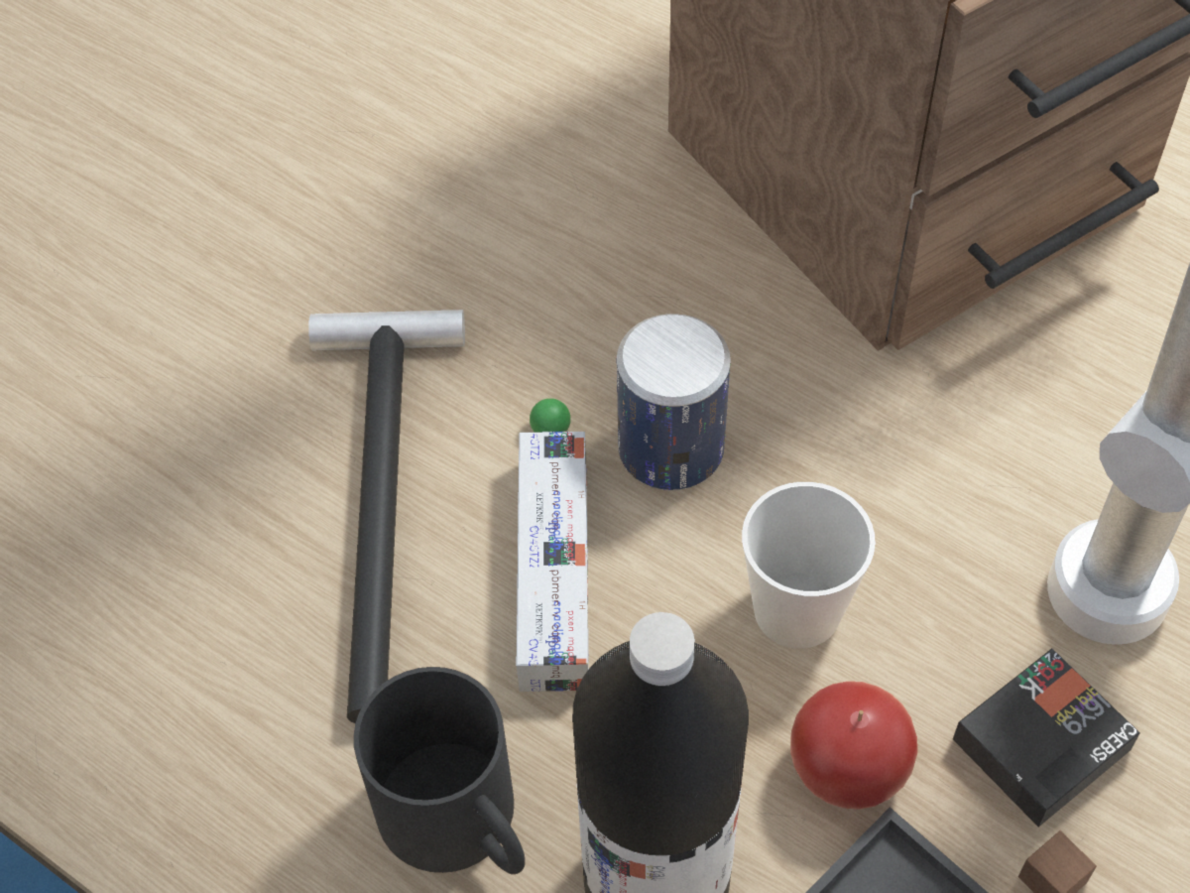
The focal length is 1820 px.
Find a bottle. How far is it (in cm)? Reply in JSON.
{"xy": [658, 763], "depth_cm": 87.5}
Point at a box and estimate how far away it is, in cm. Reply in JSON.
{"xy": [1045, 736], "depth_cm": 112.0}
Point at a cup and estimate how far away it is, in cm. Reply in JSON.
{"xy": [804, 558], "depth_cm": 120.0}
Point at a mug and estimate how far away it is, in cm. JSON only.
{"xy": [438, 758], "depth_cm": 114.5}
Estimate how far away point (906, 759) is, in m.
1.085
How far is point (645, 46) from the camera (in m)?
1.494
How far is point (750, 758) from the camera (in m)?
1.145
